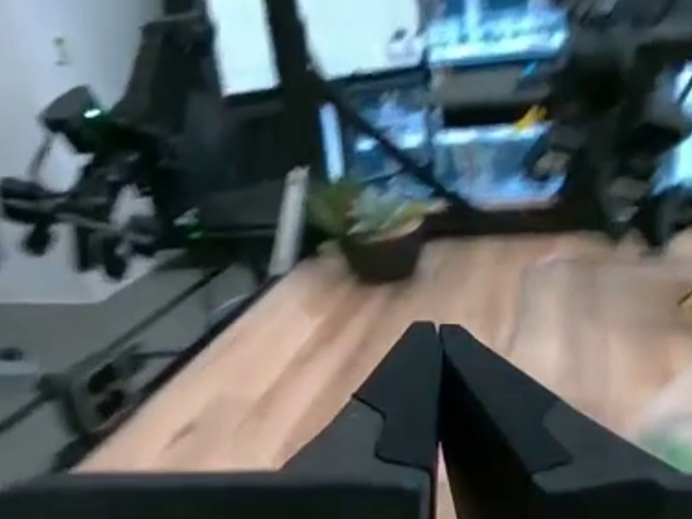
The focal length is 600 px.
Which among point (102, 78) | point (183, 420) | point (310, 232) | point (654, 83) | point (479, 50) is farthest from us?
point (479, 50)

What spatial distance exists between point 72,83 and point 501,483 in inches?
116.69

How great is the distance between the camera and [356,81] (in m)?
3.223

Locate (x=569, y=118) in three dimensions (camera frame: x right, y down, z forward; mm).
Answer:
(213, -134, 550)

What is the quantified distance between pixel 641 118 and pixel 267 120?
2560mm

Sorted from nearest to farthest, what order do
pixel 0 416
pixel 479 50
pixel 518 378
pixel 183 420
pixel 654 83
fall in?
pixel 518 378 < pixel 183 420 < pixel 654 83 < pixel 0 416 < pixel 479 50

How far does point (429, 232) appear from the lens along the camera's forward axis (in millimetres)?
787

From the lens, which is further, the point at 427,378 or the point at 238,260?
the point at 238,260

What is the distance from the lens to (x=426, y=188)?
766mm

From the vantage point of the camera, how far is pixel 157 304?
277.5cm

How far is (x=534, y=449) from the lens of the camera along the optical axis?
0.201 ft

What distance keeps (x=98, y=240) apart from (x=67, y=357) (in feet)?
5.936

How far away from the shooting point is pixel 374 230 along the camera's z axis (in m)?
0.624

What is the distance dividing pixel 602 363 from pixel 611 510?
17.30 inches

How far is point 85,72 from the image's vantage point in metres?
2.703

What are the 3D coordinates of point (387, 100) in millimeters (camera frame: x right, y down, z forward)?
(233, -876, 3254)

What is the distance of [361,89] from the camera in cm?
323.3

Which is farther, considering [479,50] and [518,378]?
[479,50]

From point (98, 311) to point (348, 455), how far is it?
2.976 meters

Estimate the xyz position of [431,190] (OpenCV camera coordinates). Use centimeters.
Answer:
(11.2, -8.9, 76.5)

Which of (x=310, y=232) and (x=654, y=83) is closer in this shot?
(x=654, y=83)

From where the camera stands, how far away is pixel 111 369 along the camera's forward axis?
0.463m

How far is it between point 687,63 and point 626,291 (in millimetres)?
575
